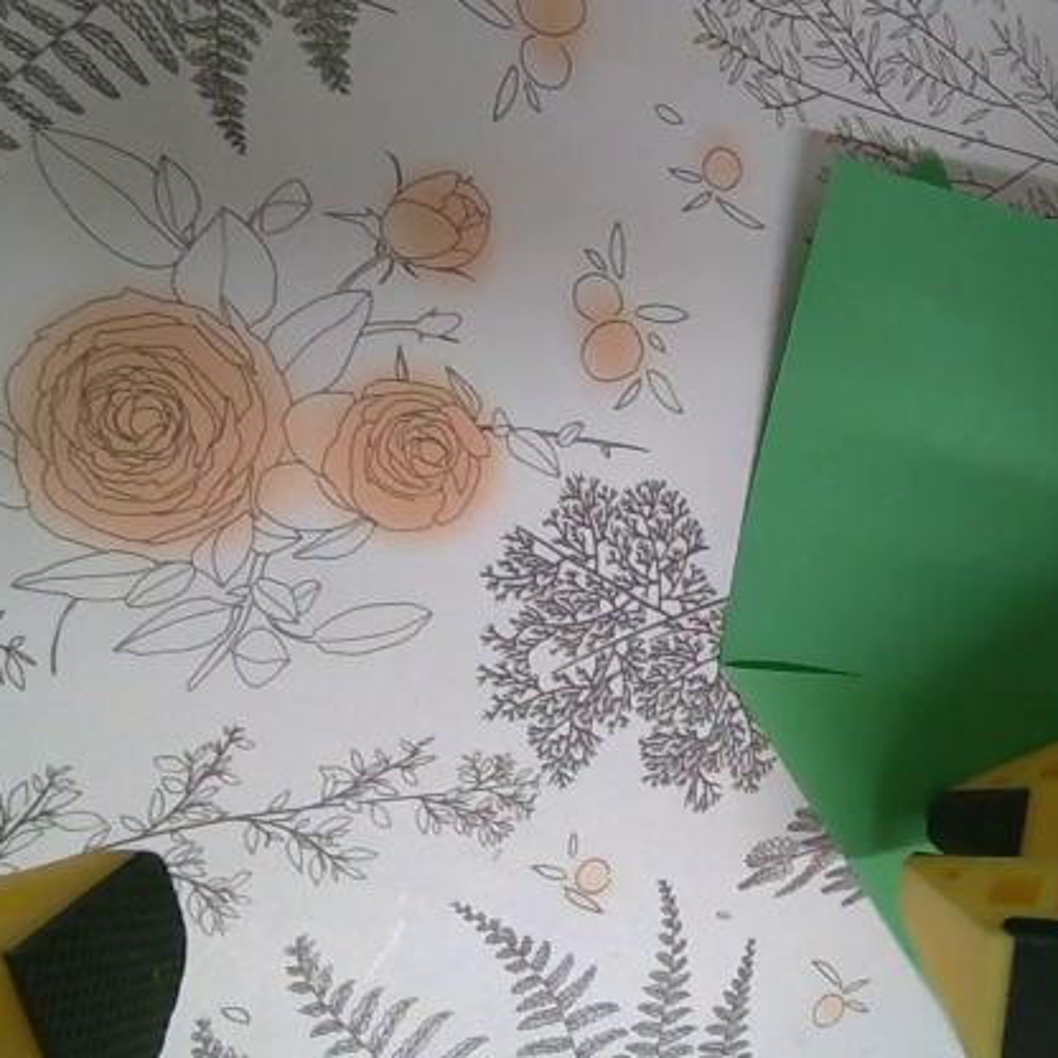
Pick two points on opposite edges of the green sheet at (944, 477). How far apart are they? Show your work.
Physical size ≈ 14.3 cm
Endpoints: (837, 842), (1022, 215)
Size in pixels = sqrt((1022 - 837)^2 + (842 - 215)^2) = 654 px
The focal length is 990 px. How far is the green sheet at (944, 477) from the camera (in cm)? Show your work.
Distance from the camera = focal length * physical size / size in pixels = 990 * 14.3 / 654 = 21.6 cm
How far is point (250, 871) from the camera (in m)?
0.168
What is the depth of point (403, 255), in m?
0.168
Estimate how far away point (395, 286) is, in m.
0.168
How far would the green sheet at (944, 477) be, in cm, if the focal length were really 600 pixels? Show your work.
Distance from the camera = focal length * physical size / size in pixels = 600 * 14.3 / 654 = 13.1 cm
